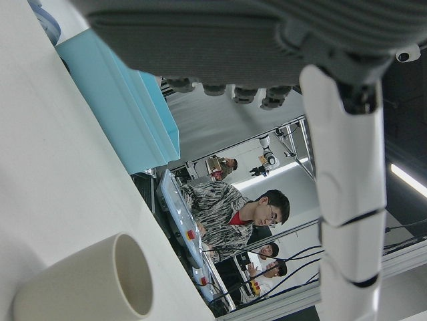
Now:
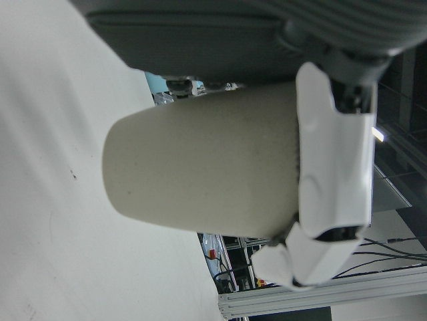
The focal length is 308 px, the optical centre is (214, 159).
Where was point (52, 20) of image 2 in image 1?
[96, 168]
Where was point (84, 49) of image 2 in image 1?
[114, 171]
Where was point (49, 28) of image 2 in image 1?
[97, 176]
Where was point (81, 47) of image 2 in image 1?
[113, 171]
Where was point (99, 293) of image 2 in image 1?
out of view
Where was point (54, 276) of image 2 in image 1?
out of view
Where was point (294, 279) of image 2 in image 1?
on the gripper
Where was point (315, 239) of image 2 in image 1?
on the gripper
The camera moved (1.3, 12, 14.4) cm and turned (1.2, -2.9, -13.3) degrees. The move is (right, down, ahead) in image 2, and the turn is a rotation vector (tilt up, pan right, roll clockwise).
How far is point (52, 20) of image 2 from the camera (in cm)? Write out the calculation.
Same point in image 1: (96, 168)
Lens distortion: small
Corrected for the turn = (96, 168) rotated by (-1.2, 2.9, 13.3) degrees = (114, 149)
Parallax in y = 149 - 20 = 129 px
Pixels from centre = 149 - 159 = -10 px
Depth = (focal length * move down - pixels from centre * move ahead) / parallax = (308 * 12 - (-10) * 14.4) / 129 = (3696 - (-144)) / 129 = 3840 / 129 = 29.8 cm
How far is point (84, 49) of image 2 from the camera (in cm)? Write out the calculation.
Same point in image 1: (114, 171)
Lens distortion: small
Corrected for the turn = (114, 171) rotated by (-1.2, 2.9, 13.3) degrees = (130, 156)
Parallax in y = 156 - 49 = 107 px
Pixels from centre = 156 - 159 = -3 px
Depth = (focal length * move down - pixels from centre * move ahead) / parallax = (308 * 12 - (-3) * 14.4) / 107 = (3696 - (-43.2)) / 107 = 3739.2 / 107 = 34.9 cm
